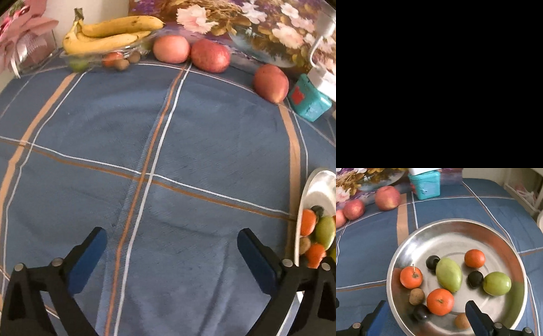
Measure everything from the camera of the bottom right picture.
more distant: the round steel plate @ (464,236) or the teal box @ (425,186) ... the teal box
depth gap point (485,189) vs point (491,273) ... 20.9 cm
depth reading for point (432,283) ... 19.1 cm
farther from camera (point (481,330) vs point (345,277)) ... point (345,277)
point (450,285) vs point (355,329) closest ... point (355,329)
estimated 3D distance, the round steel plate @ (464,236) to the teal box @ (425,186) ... 18.8 cm
